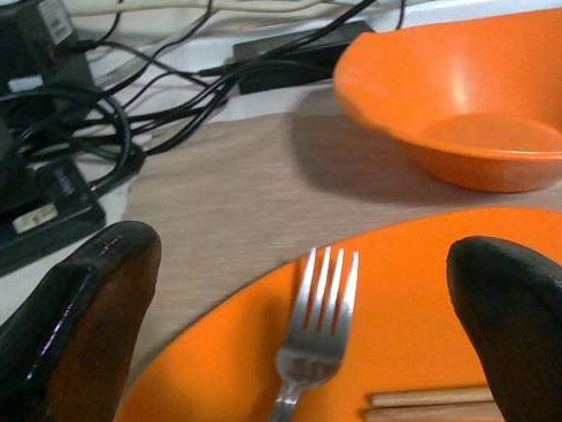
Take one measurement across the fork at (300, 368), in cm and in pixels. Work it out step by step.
Physical size ≈ 2.1 cm
Edges: (277, 362), (330, 377)
Size in pixels = sqrt((330 - 277)^2 + (377 - 362)^2) = 55 px
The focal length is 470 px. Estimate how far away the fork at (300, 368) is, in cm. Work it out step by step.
Depth = focal length * physical size / size in pixels = 470 * 2.1 / 55 = 17.9 cm
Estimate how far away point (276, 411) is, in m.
0.16
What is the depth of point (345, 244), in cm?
23.2
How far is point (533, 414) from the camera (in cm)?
7.4
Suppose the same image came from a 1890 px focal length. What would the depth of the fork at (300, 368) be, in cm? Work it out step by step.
Depth = focal length * physical size / size in pixels = 1890 * 2.1 / 55 = 72.2 cm
